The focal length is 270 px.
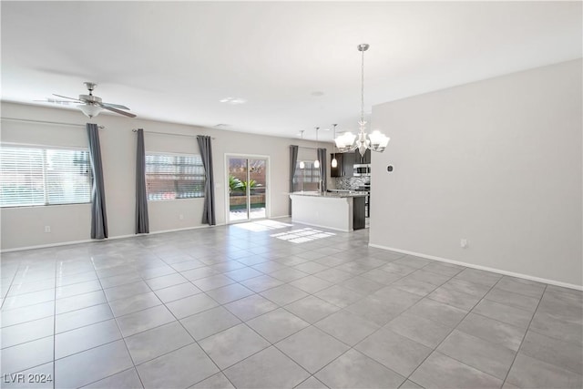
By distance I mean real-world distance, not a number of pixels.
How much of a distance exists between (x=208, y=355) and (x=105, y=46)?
10.3 feet

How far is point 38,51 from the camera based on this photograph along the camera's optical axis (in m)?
2.92

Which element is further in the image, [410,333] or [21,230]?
[21,230]

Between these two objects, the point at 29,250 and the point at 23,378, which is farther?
the point at 29,250

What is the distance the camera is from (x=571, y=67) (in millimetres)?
3246

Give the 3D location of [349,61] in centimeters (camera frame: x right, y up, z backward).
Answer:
(68, 156, -318)

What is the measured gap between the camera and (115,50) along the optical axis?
2.90m

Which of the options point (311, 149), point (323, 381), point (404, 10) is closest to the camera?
point (323, 381)

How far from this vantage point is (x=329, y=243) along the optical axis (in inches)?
225

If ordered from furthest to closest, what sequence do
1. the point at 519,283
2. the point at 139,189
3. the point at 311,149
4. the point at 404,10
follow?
the point at 311,149, the point at 139,189, the point at 519,283, the point at 404,10

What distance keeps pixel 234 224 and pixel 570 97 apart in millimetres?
7216

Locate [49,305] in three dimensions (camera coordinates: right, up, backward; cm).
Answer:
(-267, -123, -301)

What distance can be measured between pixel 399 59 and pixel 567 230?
2.94 meters

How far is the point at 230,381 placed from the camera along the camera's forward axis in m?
1.88

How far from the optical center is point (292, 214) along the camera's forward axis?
856 centimetres

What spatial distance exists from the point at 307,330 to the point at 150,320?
61.1 inches

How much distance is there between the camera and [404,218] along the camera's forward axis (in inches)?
192

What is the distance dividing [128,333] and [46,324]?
0.91 meters

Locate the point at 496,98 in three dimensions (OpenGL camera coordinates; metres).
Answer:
(2.85, 1.33, -3.77)

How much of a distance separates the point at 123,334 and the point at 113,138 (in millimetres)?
5032

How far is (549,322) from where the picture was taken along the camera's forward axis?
102 inches

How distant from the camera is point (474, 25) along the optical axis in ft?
8.04

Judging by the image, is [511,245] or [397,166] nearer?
[511,245]
